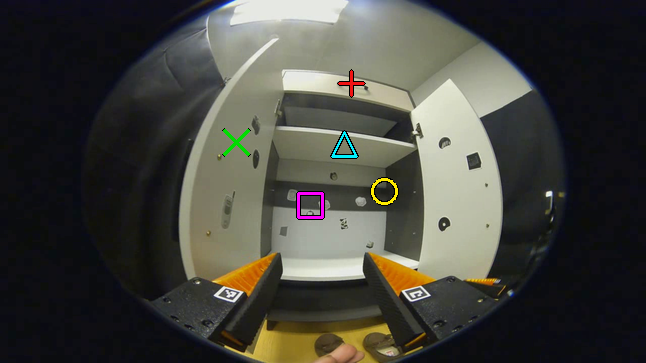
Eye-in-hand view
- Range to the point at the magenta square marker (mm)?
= 628
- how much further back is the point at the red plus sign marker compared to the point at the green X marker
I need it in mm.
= 283
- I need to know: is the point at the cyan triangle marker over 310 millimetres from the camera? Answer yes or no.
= yes
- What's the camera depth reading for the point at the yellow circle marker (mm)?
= 673
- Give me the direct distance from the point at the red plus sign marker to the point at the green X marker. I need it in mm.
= 501
